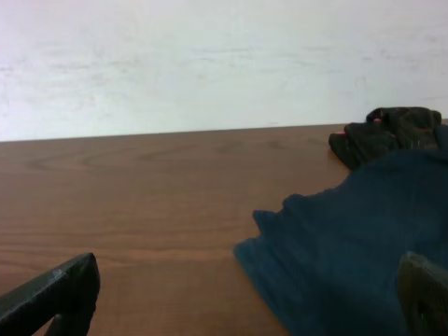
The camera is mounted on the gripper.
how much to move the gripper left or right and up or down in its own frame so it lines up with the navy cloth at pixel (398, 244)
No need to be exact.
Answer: Move 15 centimeters right and 13 centimeters down.
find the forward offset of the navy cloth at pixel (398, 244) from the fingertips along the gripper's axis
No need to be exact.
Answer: It's 17 centimeters.
